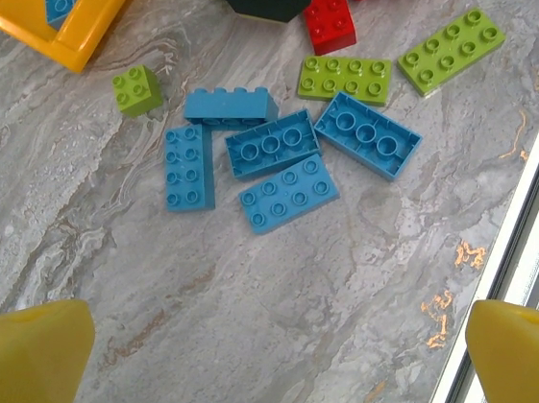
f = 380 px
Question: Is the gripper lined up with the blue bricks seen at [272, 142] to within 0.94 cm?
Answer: no

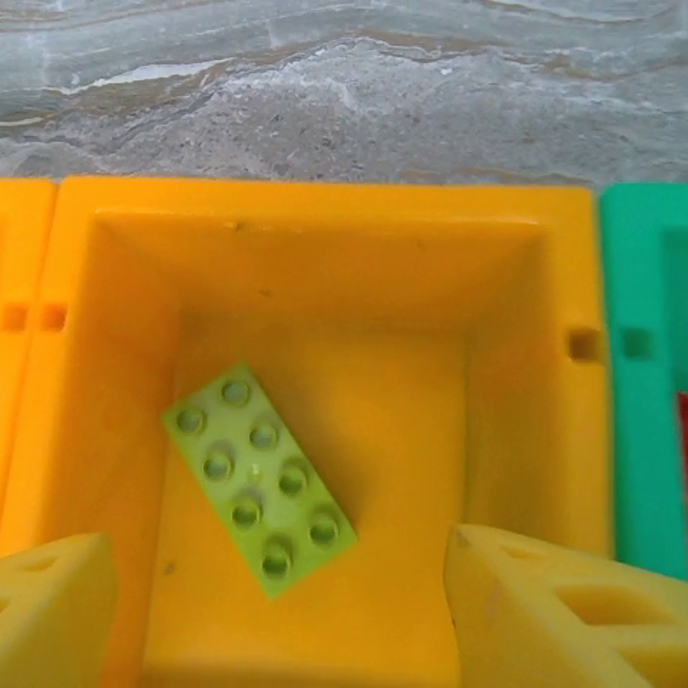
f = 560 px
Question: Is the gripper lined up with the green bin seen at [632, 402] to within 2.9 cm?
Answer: no

